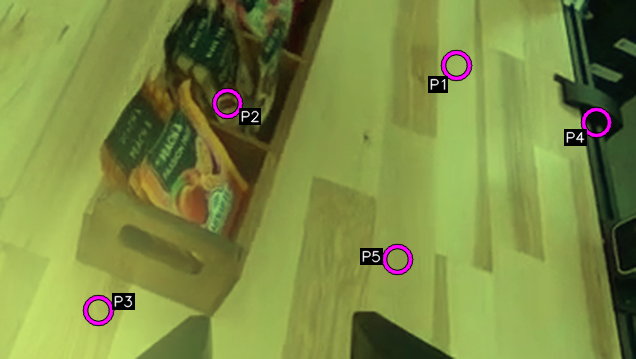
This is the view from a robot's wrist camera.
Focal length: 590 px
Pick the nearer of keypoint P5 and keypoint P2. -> keypoint P2
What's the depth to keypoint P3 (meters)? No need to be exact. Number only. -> 0.28
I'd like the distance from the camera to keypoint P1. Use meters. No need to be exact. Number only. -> 0.53
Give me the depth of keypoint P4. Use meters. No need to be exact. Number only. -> 0.56
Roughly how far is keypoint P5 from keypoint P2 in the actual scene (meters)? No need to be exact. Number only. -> 0.15
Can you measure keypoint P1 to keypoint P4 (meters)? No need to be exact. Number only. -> 0.14
